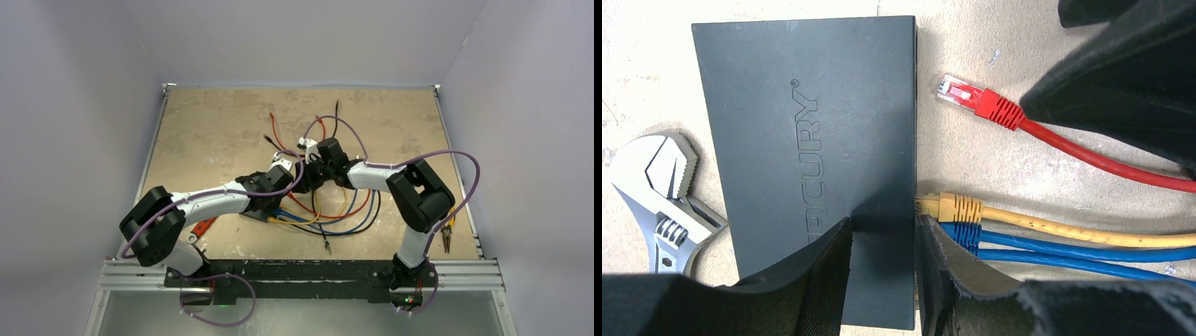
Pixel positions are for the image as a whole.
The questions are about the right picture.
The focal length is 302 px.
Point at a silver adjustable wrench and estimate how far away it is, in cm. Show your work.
Pixel: (651, 189)
Edges: (640, 137), (694, 258)
Span in the image = sqrt((694 - 640)^2 + (258 - 137)^2) = 133 px
Actual span: about 7.7 cm
Depth = focal length * actual span / span in the image = 302 * 7.7 / 133 = 17.5 cm
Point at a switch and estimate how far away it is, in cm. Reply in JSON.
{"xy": [805, 140], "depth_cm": 13.8}
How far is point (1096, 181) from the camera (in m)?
0.156
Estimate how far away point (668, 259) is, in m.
0.188
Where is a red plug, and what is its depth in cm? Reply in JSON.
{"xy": [966, 94], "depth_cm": 14.6}
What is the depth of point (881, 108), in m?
0.131
